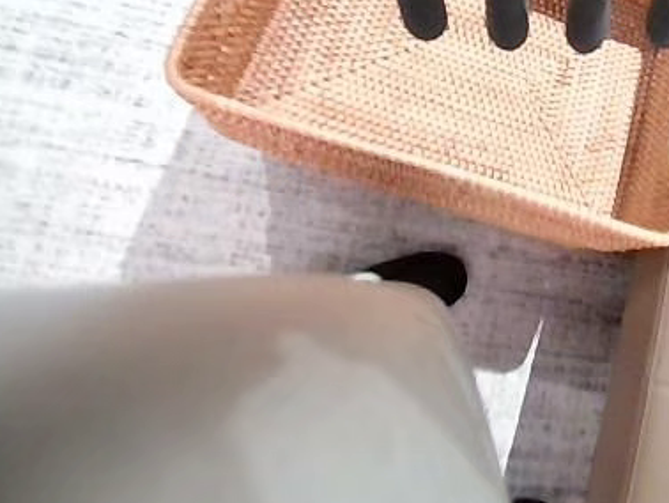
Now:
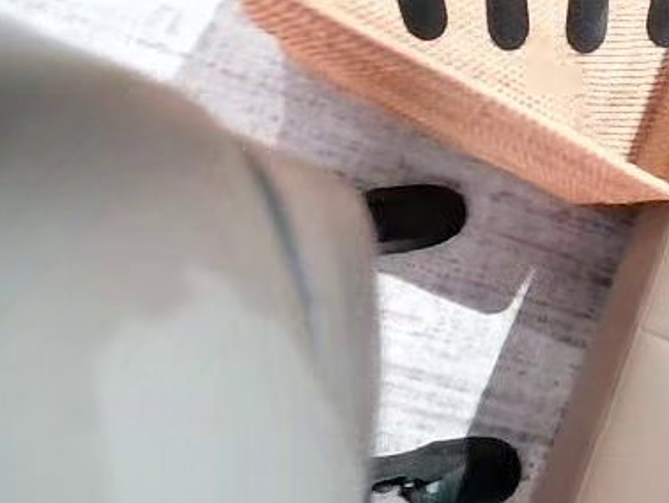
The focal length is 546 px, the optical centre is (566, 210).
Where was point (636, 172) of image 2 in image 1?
[622, 227]
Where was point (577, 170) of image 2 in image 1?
[566, 228]
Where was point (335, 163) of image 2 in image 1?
[328, 248]
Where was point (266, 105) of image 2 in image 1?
[252, 201]
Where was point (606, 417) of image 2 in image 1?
[632, 477]
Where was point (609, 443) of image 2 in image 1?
out of view
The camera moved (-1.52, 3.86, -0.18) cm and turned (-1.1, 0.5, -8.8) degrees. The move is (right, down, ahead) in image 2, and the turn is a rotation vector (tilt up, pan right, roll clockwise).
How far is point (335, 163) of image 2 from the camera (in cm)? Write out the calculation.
Match in image 1: (328, 248)
Lens distortion: small
Corrected for the turn = (328, 248) rotated by (1.1, -0.5, 8.8) degrees = (320, 200)
Parallax in y = 200 - 163 = 37 px
Pixels from centre = 200 - 210 = -10 px
Depth = (focal length * move down - pixels from centre * move ahead) / parallax = (546 * 3.86 - (-10) * (-0.18)) / 37 = (2107.56 - 1.8) / 37 = 2105.76 / 37 = 56.9 cm
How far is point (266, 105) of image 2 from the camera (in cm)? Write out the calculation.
Match in image 1: (252, 201)
Lens distortion: small
Corrected for the turn = (252, 201) rotated by (1.1, -0.5, 8.8) degrees = (251, 142)
Parallax in y = 142 - 105 = 37 px
Pixels from centre = 142 - 210 = -68 px
Depth = (focal length * move down - pixels from centre * move ahead) / parallax = (546 * 3.86 - (-68) * (-0.18)) / 37 = (2107.56 - 12.24) / 37 = 2095.32 / 37 = 56.6 cm
